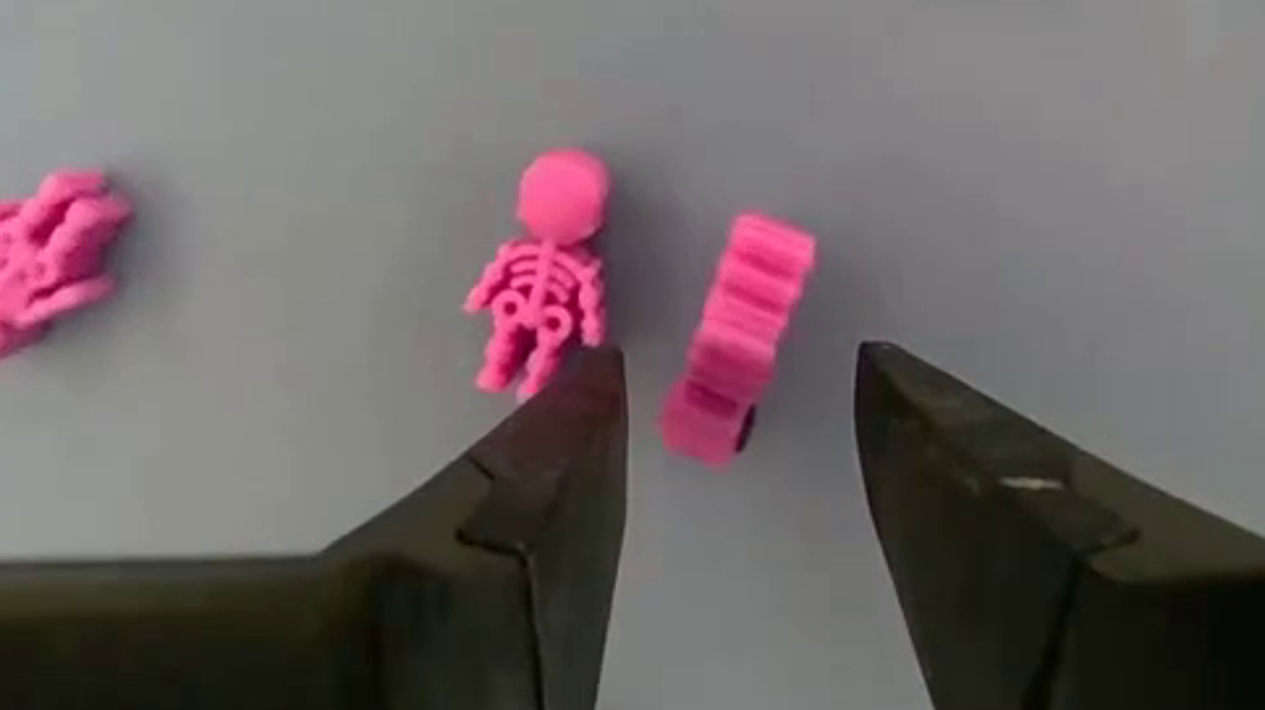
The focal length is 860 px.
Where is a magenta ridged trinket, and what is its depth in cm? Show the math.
Pixel: (737, 334)
Opposite edges: (696, 457), (780, 220)
Span in the image = √((780 - 696)² + (457 - 220)²) = 251 px
Real span ≈ 3.2 cm
Distance = focal length × real span / span in the image = 860 × 3.2 / 251 = 11.0 cm
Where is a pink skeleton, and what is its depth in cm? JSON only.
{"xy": [532, 284], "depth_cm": 11.5}
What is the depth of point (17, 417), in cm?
14.1
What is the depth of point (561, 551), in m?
0.068
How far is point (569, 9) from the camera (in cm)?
11.9
